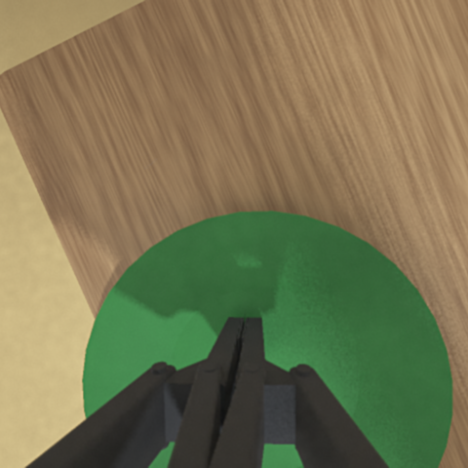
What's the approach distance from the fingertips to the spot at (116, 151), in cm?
1.0 cm
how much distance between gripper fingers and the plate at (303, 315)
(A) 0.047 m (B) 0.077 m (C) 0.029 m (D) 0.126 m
(C) 0.029 m
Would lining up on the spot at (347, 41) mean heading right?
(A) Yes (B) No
(A) Yes
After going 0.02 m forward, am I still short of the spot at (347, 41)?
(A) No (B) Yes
(A) No
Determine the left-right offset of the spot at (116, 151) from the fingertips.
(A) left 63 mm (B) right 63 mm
(A) left 63 mm
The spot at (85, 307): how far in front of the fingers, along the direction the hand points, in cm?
0.9 cm
